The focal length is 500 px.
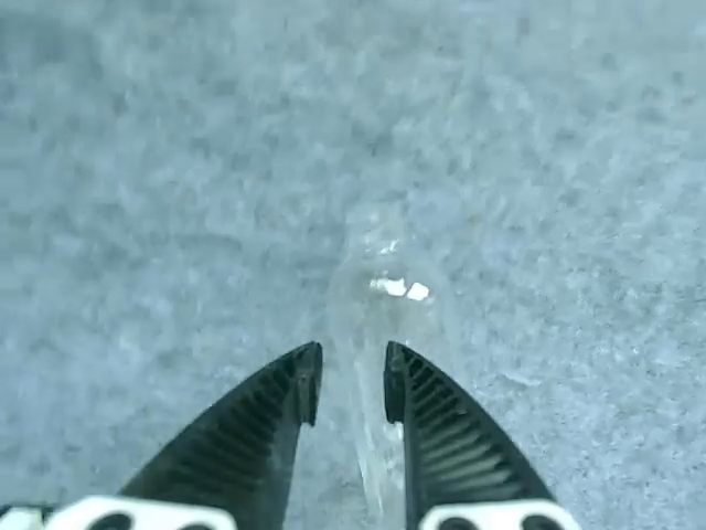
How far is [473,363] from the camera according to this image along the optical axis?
19.7 cm

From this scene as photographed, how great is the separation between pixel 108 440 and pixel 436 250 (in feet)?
0.450

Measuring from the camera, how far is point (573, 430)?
21.1cm

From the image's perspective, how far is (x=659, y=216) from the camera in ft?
0.658

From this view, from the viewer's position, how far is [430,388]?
10.7 centimetres

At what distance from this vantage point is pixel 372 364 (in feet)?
0.626

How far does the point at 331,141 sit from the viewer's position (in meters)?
0.174

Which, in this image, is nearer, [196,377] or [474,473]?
[474,473]

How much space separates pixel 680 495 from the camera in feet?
0.739

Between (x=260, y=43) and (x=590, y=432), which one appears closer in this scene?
(x=260, y=43)

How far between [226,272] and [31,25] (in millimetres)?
97

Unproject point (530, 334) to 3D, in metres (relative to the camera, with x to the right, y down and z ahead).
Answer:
(0.066, 0.027, 0.199)

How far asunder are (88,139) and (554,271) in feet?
0.566

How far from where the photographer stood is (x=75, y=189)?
0.533 ft

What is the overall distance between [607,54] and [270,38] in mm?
124

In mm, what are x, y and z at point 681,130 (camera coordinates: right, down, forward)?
(125, -53, 197)

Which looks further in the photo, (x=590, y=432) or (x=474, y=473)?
(x=590, y=432)
